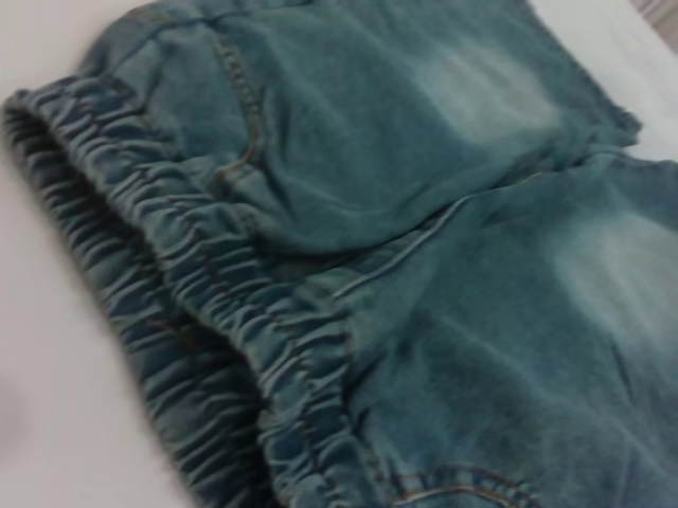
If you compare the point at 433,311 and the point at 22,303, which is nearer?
the point at 22,303

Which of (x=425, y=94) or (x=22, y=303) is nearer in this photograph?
(x=22, y=303)

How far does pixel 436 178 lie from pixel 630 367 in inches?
6.34

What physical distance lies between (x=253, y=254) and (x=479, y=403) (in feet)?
0.418

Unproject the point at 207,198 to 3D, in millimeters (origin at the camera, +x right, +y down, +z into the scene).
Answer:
(-51, -23, 263)

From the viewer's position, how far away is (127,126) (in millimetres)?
262

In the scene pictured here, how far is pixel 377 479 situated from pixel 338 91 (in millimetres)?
224

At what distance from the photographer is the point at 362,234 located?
0.300m

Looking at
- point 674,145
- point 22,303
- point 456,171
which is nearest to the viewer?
point 22,303

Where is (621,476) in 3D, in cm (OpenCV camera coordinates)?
(14.2, 10.9, 32.1)

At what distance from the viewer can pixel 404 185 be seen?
0.359 meters

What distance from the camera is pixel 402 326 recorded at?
291 mm

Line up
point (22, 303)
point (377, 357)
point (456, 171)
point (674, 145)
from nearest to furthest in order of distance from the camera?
1. point (22, 303)
2. point (377, 357)
3. point (456, 171)
4. point (674, 145)

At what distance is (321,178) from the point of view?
0.325 metres

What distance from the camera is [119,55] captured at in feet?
0.947

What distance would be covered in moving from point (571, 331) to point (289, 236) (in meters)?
0.192

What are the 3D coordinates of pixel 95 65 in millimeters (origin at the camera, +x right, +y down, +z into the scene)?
(-103, -83, 283)

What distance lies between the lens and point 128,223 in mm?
250

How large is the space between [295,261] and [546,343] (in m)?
0.159

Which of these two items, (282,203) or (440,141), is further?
(440,141)

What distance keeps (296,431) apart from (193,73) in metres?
0.179

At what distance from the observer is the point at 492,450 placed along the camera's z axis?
29.0 cm

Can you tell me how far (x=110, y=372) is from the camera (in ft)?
0.742
